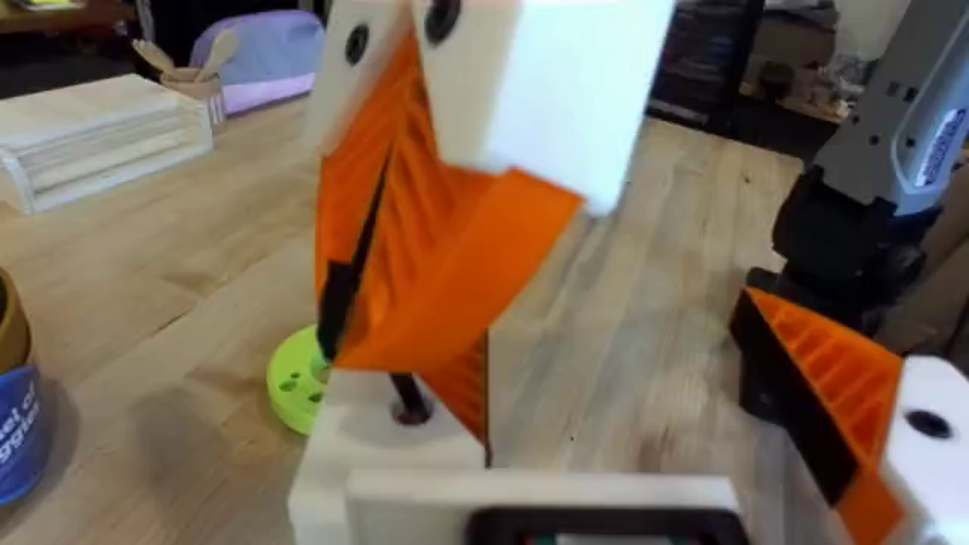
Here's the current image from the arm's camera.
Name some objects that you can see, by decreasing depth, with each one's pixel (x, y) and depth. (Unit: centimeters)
- purple pouch: [277, 55]; 68.4 cm
- wooden spoon: [226, 43]; 59.7 cm
- wooden utensil holder: [209, 91]; 59.5 cm
- light wooden box: [59, 147]; 47.4 cm
- lime green round lid: [297, 373]; 33.9 cm

